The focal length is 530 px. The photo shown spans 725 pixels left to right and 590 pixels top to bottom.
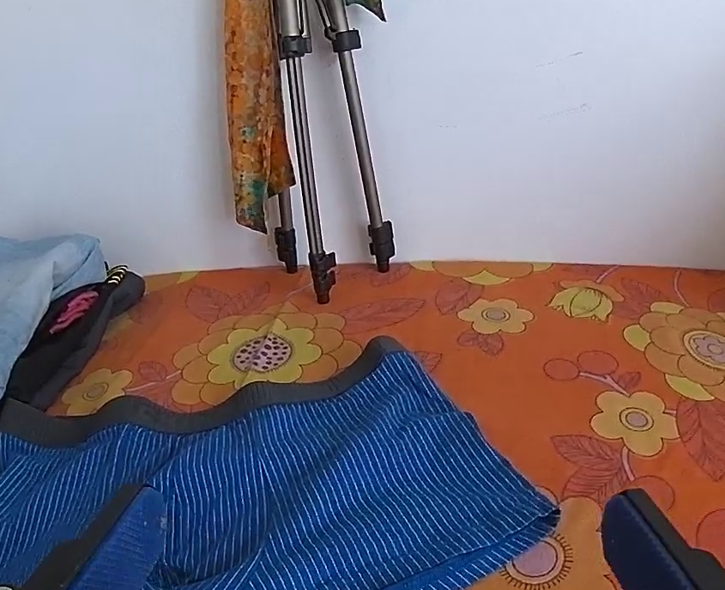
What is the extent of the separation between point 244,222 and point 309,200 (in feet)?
0.334

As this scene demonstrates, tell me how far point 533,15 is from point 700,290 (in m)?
0.339

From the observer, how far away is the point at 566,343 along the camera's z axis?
42.9cm

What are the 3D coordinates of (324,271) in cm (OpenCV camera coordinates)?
(-3.6, -2.3, 50.9)

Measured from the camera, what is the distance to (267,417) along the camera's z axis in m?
0.353

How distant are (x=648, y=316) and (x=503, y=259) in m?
0.182

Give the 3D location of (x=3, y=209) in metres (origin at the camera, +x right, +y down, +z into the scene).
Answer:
(-0.516, -0.134, 0.629)

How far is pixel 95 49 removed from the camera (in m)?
0.518

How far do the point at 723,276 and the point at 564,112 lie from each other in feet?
0.896

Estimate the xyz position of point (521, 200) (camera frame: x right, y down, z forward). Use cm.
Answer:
(17.0, -10.4, 54.8)

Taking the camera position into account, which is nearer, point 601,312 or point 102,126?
point 601,312

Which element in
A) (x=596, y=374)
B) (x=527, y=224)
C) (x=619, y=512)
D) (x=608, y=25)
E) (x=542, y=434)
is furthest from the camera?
(x=527, y=224)

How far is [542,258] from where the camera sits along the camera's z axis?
573 millimetres

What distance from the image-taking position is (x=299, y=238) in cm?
60.1

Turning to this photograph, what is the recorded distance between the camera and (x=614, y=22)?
17.37 inches

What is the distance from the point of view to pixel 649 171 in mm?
505

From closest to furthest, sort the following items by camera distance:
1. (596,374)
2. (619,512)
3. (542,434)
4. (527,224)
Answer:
(619,512) → (542,434) → (596,374) → (527,224)

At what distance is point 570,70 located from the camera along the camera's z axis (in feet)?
1.558

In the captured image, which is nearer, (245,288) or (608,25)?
(608,25)

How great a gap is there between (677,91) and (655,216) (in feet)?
0.479

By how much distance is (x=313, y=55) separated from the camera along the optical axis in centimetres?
50.0

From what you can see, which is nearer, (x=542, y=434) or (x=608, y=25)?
(x=542, y=434)

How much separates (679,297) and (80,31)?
0.737 meters
